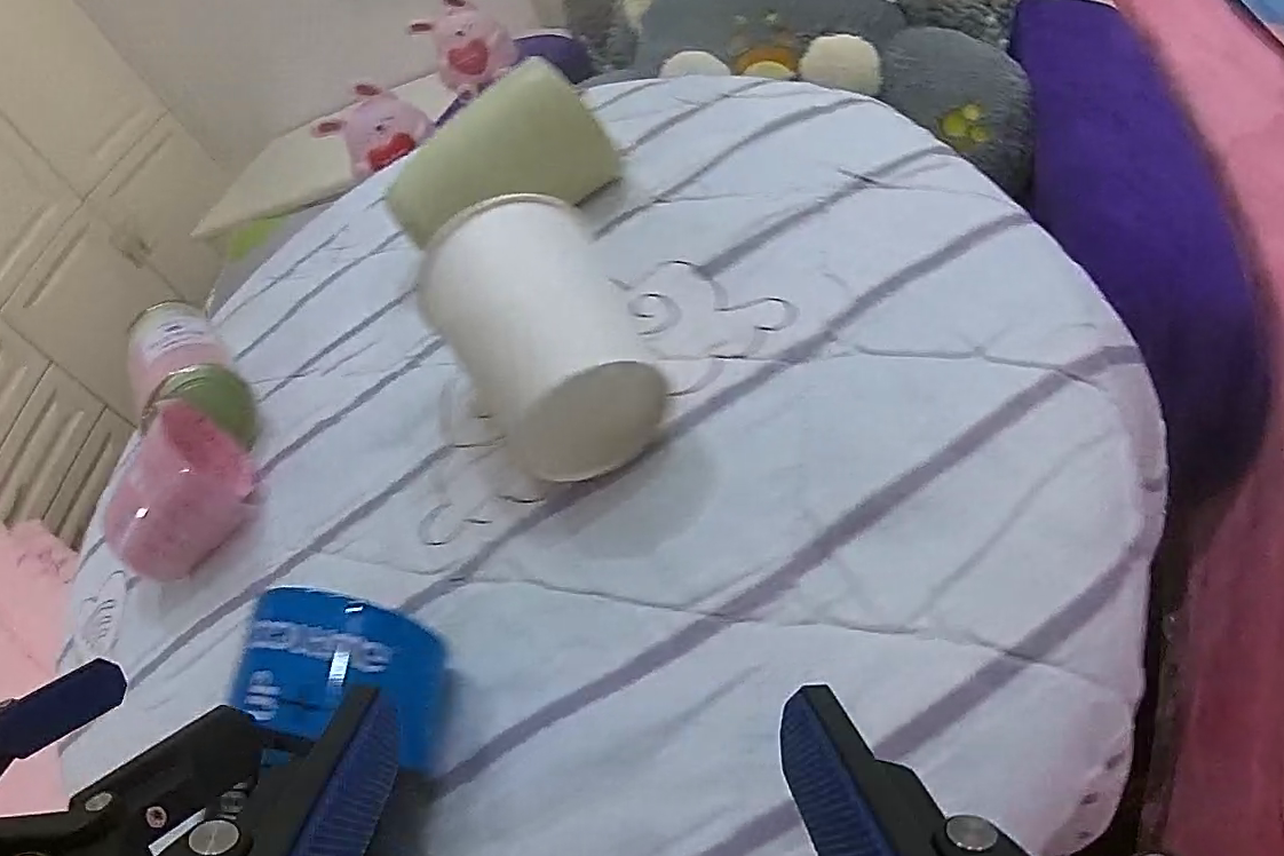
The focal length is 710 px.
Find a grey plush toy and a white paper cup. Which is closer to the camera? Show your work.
Grey plush toy: pixel (818, 0), depth ≈ 60.9 cm
White paper cup: pixel (514, 290), depth ≈ 21.8 cm
Depths: 21.8 < 60.9
Answer: white paper cup
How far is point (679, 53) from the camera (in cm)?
72.1
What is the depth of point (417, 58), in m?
1.278
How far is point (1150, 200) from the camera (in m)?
0.356
